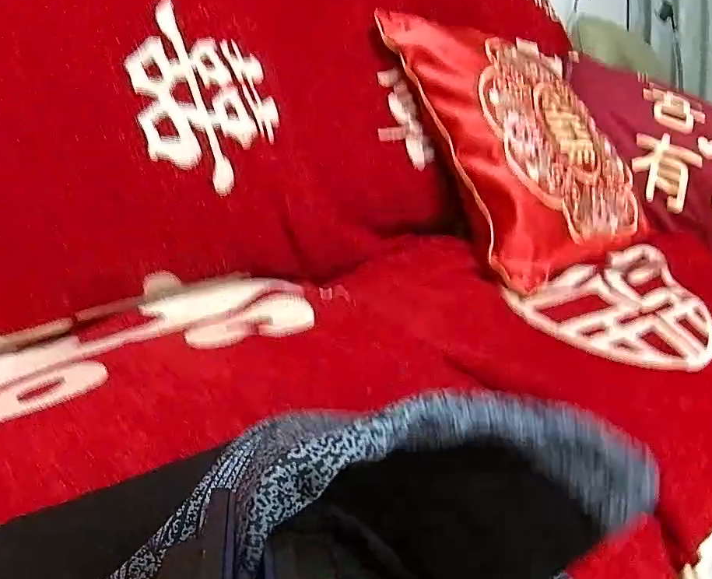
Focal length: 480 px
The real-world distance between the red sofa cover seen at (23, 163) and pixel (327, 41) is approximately 356 mm.
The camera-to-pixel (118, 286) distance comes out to 415 mm.
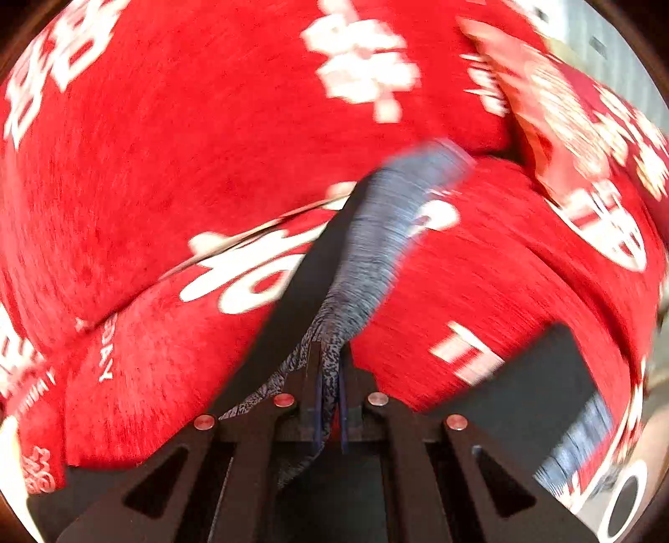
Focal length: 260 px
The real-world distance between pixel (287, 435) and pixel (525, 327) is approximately 228 mm.
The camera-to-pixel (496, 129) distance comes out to 360 mm.
